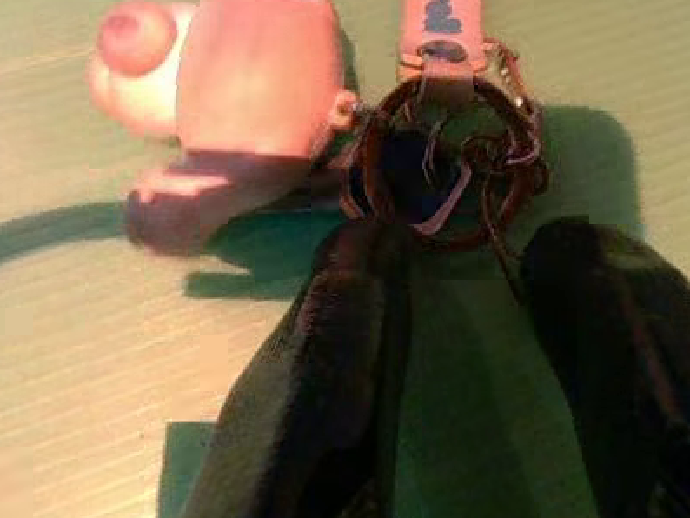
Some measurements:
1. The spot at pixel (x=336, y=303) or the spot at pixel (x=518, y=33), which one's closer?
The spot at pixel (x=336, y=303)
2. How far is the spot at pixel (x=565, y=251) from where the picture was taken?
About 0.100 m
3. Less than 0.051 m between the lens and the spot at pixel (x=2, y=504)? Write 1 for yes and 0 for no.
0
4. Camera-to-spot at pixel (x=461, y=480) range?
About 0.099 m
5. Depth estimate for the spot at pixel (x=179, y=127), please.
About 0.100 m
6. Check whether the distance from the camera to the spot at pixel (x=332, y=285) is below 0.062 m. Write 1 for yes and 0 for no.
0
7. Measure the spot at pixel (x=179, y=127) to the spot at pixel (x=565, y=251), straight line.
About 0.058 m
